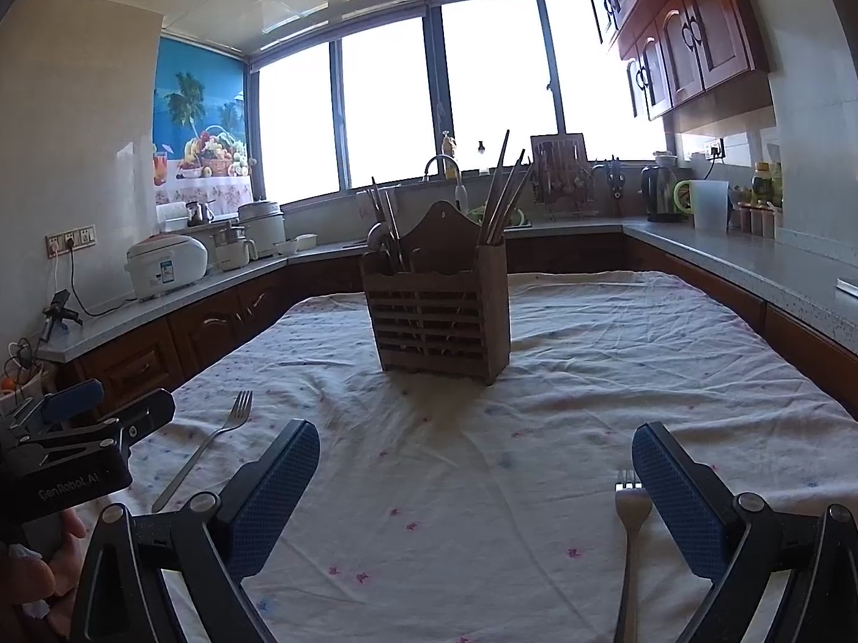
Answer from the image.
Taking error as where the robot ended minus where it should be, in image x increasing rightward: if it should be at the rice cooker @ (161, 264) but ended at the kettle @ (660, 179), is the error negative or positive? positive
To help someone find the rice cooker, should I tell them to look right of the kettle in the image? no
